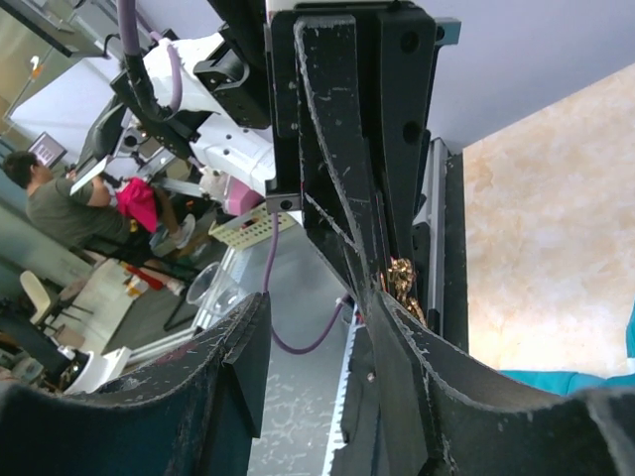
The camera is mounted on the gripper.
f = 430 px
Give me the range from the camera to the point at (x=62, y=267). In metres, please.
Approximately 4.904 m
Give me the range from the camera to the point at (x=621, y=353). In metres, please.
Approximately 0.336 m
Give me the range from the camera to the brooch at (x=401, y=282). In metres, please.
Approximately 0.149 m
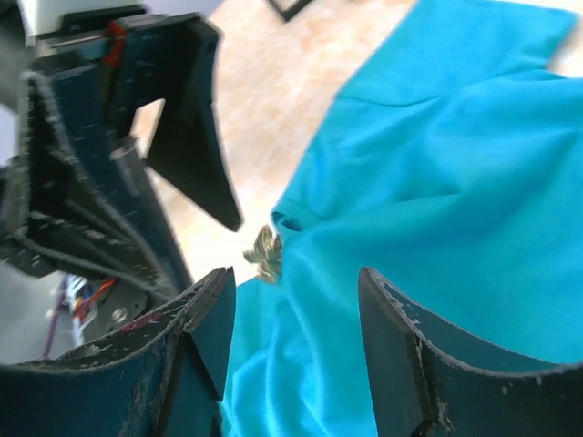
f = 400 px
Give me the range from the camera to the point at (x=252, y=310). In metres, please.
Approximately 0.334 m
Give me the range from the camera to the point at (x=474, y=213). In metres, please.
Approximately 0.252 m
Give me the range from the camera to the point at (x=257, y=40). In metres, please.
Approximately 0.494 m
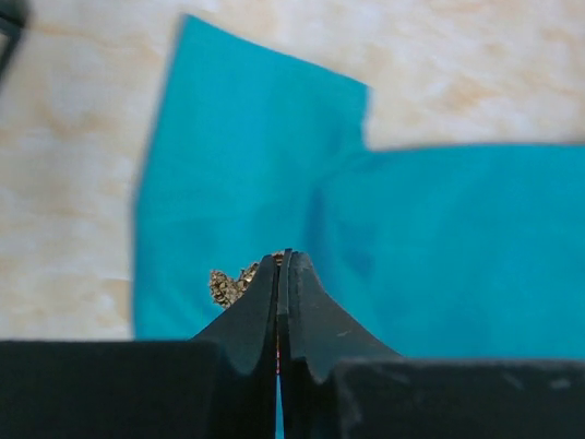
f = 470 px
Give me the range from the camera to the point at (x=407, y=200). In metres, please.
Approximately 0.374 m
Give me the range from the camera to the point at (x=191, y=424). In metres, please.
Approximately 0.031 m
Give me the range from the camera to the point at (x=288, y=141). In metres, please.
Approximately 0.333 m
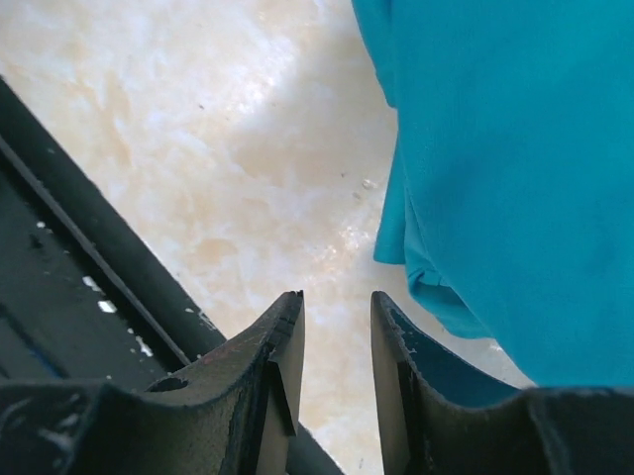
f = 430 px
Give me the range from the camera to the fabric at (x=600, y=179). In metres, please.
Approximately 0.167 m
Give me the range from the camera to the black base rail at (x=14, y=268). In metres, please.
Approximately 0.269 m
Give me the range from the camera to the point at (x=174, y=116). In metres, please.
Approximately 0.229 m
